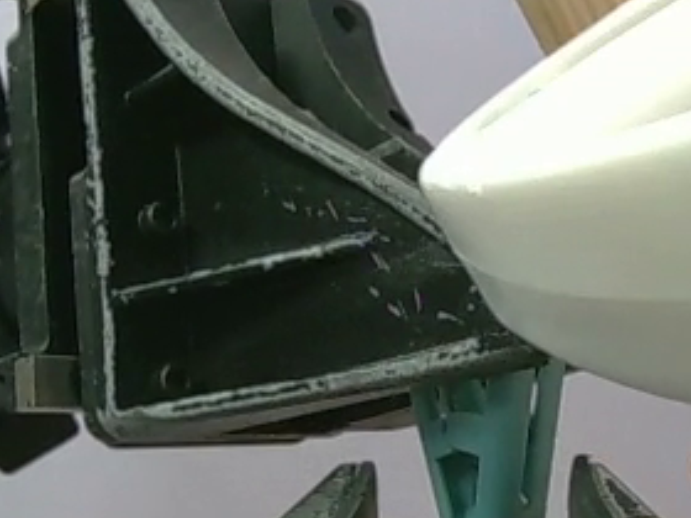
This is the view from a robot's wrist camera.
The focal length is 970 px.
pixel (127,159) camera range: 7.3 inches
pixel (687,45) z distance from camera: 3.7 inches
pixel (252,6) camera range: 9.0 inches
